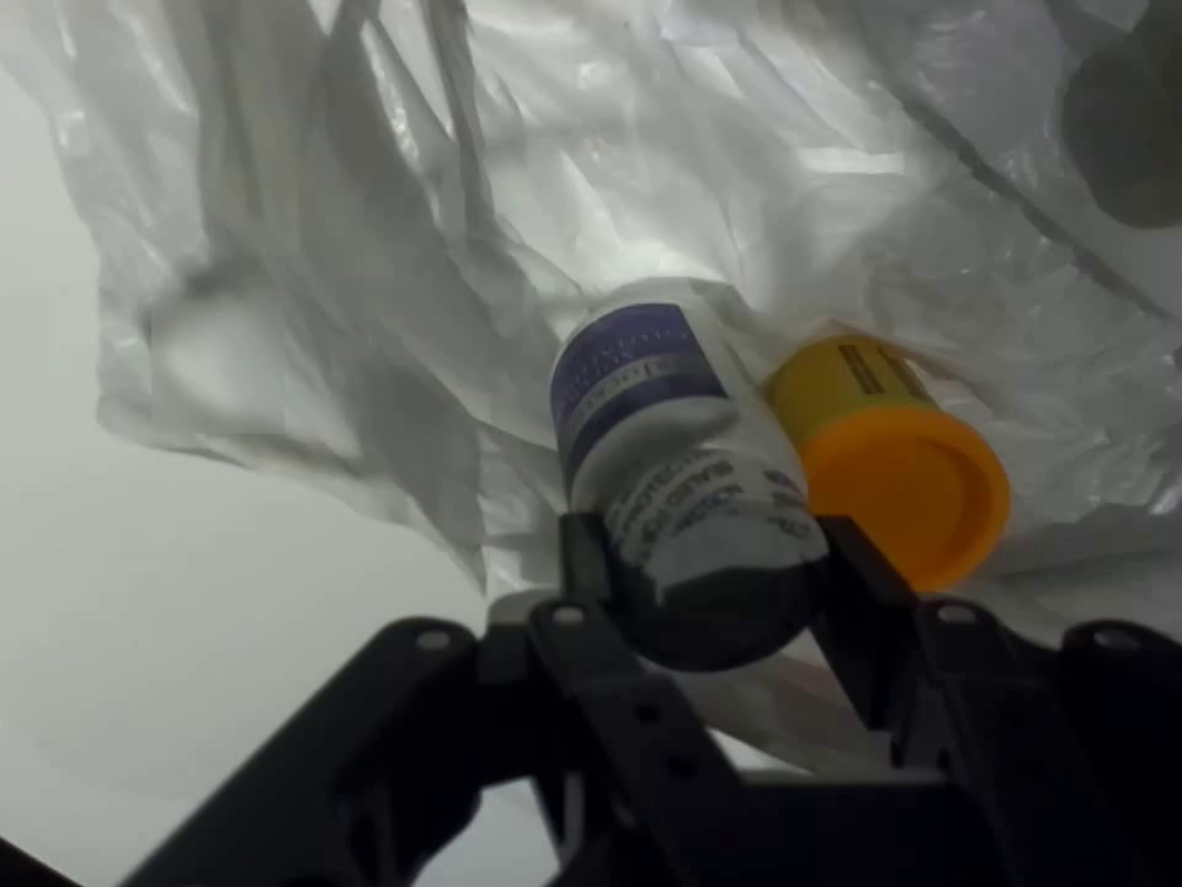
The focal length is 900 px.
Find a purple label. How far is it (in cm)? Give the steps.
Location: (632, 365)
Edge pixels: (554, 422), (694, 337)
Apparent size = √((694 − 554)² + (422 − 337)²) = 164 px
True size ≈ 3.2 cm
Distance = focal length × true size / apparent size = 900 × 3.2 / 164 = 17.6 cm
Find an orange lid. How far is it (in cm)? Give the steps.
Location: (905, 472)
Edge pixels: (830, 421), (993, 547)
Apparent size = √((993 − 830)² + (547 − 421)²) = 206 px
True size ≈ 4.7 cm
Distance = focal length × true size / apparent size = 900 × 4.7 / 206 = 20.5 cm
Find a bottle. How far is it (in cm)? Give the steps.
Location: (675, 451)
Edge pixels: (594, 513), (784, 435)
Apparent size = √((784 − 594)² + (513 − 435)²) = 205 px
True size ≈ 3.6 cm
Distance = focal length × true size / apparent size = 900 × 3.6 / 205 = 15.8 cm
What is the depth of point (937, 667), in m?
0.11
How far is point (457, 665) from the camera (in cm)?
11.3
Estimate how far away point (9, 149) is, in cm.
22.1
